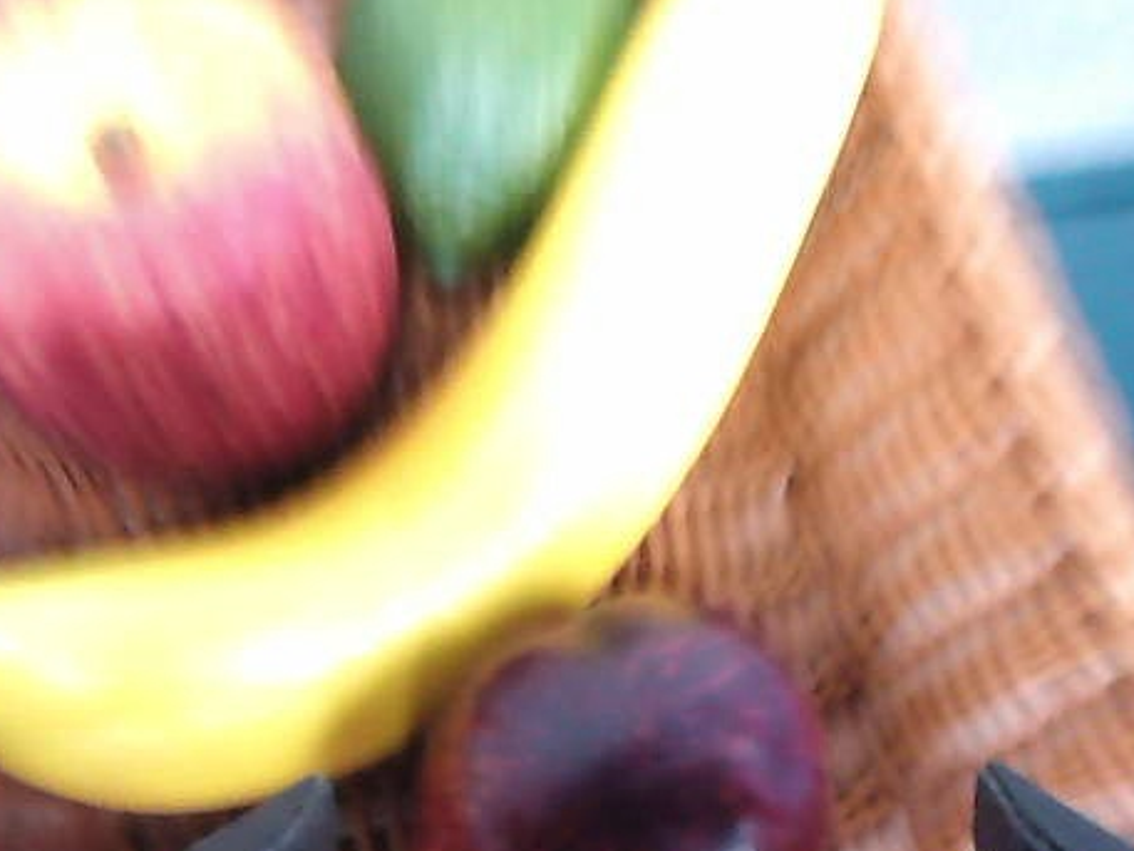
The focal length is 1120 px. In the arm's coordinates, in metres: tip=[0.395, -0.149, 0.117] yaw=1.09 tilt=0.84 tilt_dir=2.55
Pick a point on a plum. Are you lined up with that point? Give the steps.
Plum: at (619, 815)
Going straight down, the gripper lands at: (649, 841)
Gap right in the picture ≈ -0.004 m
Gap up in the picture ≈ 0.003 m
Picture right, in the arm's axes = (cos(yaw), sin(yaw)) = (cos(1.09), sin(1.09)) = (0.462, 0.887)
Picture up, in the arm's axes = (-sin(yaw), cos(yaw)) = (-0.887, 0.462)
Move = gap right × picture right + gap up × picture up = -0.004 × (0.462, 0.887) + 0.003 × (-0.887, 0.462) = (-0.005, -0.002) m
New position = tip + move = (0.395, -0.149) + (-0.005, -0.002) = (0.390, -0.151) m
Length of the move = √((-0.005)² + (-0.002)²) = 0.005 m
Lined up (within 0.02 m)? 0.005 < 0.02, so yes
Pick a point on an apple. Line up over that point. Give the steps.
Apple: at (130, 209)
Going straight down, the gripper lands at: (649, 841)
Gap right in the picture ≈ -0.074 m
Gap up in the picture ≈ 0.084 m
Picture right, in the arm's axes = (cos(yaw), sin(yaw)) = (cos(1.09), sin(1.09)) = (0.462, 0.887)
Picture up, in the arm's axes = (-sin(yaw), cos(yaw)) = (-0.887, 0.462)
Move = gap right × picture right + gap up × picture up = -0.074 × (0.462, 0.887) + 0.084 × (-0.887, 0.462) = (-0.109, -0.027) m
New position = tip + move = (0.395, -0.149) + (-0.109, -0.027) = (0.286, -0.176) m
Length of the move = √((-0.109)² + (-0.027)²) = 0.112 m
Lined up already (within 0.02 m)? 0.112 ≥ 0.02, so no
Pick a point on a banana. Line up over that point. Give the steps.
Banana: at (517, 405)
Going straight down, the gripper lands at: (649, 841)
Gap right in the picture ≈ -0.020 m
Gap up in the picture ≈ 0.072 m
Picture right, in the arm's axes = (cos(yaw), sin(yaw)) = (cos(1.09), sin(1.09)) = (0.462, 0.887)
Picture up, in the arm's axes = (-sin(yaw), cos(yaw)) = (-0.887, 0.462)
Move = gap right × picture right + gap up × picture up = -0.020 × (0.462, 0.887) + 0.072 × (-0.887, 0.462) = (-0.073, 0.016) m
New position = tip + move = (0.395, -0.149) + (-0.073, 0.016) = (0.322, -0.133) m
Length of the move = √((-0.073)² + 0.016²) = 0.075 m
Lined up already (within 0.02 m)? 0.075 ≥ 0.02, so no
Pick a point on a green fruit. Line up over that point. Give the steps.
Green fruit: at (480, 70)
Going straight down, the gripper lands at: (649, 841)
Gap right in the picture ≈ -0.030 m
Gap up in the picture ≈ 0.133 m
Picture right, in the arm's axes = (cos(yaw), sin(yaw)) = (cos(1.09), sin(1.09)) = (0.462, 0.887)
Picture up, in the arm's axes = (-sin(yaw), cos(yaw)) = (-0.887, 0.462)
Move = gap right × picture right + gap up × picture up = -0.030 × (0.462, 0.887) + 0.133 × (-0.887, 0.462) = (-0.132, 0.035) m
New position = tip + move = (0.395, -0.149) + (-0.132, 0.035) = (0.263, -0.114) m
Length of the move = √((-0.132)² + 0.035²) = 0.137 m
Lined up already (within 0.02 m)? 0.137 ≥ 0.02, so no
